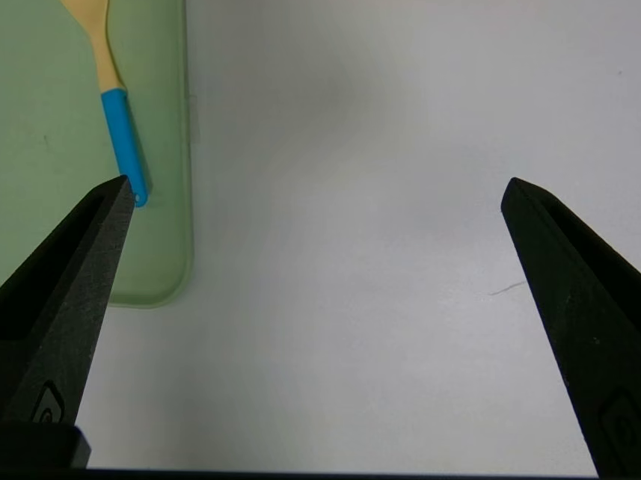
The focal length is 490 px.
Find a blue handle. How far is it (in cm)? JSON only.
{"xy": [111, 97], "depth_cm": 30.9}
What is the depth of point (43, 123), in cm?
33.6
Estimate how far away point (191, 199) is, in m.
0.323
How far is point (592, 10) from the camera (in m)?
0.266
